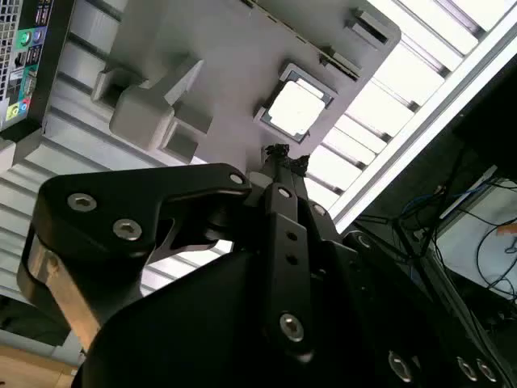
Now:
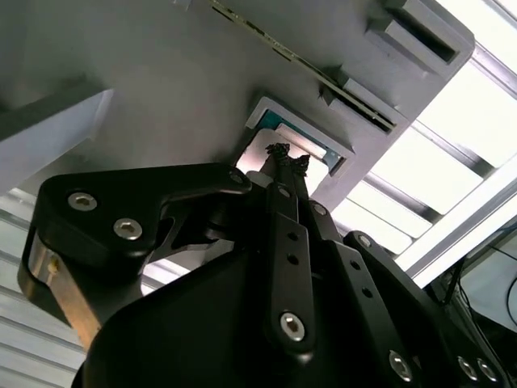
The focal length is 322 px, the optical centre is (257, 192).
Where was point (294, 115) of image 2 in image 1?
[306, 73]
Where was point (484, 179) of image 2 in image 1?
[415, 113]
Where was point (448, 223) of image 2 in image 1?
[397, 141]
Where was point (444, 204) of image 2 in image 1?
[393, 130]
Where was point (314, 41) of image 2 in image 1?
[317, 33]
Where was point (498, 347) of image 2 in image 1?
[470, 303]
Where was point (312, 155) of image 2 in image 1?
[315, 96]
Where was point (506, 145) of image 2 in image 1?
[425, 92]
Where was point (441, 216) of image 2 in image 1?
[392, 138]
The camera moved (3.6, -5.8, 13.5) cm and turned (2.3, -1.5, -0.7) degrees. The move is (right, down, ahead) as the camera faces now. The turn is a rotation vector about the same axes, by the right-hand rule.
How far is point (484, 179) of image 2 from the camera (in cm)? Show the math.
Match in image 1: (415, 113)
Lens distortion: small
Without the rotation = (415, 113) rotated by (-2.3, 1.5, 0.7) degrees = (425, 128)
Shift in x = 425 − 484 = -59 px
Pixels from centre = 425 − 257 = 168 px
Depth = (focal length × move right − pixels from centre × move ahead) / shift = (322 × 3.6 − 168 × 13.5) / (-59) = (1159.2 − 2268) / (-59) = -1108.8 / (-59) = 18.8 cm
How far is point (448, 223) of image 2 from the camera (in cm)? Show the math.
Match in image 1: (397, 141)
Lens distortion: small
Without the rotation = (397, 141) rotated by (-2.3, 1.5, 0.7) degrees = (407, 155)
Shift in y = 155 − 223 = -68 px
Pixels from centre = 155 − 192 = -37 px
Depth = (focal length × move down − pixels from centre × move ahead) / shift = (322 × (-5.8) − (-37) × 13.5) / (-68) = (-1867.6 − (-499.5)) / (-68) = -1368.1 / (-68) = 20.1 cm
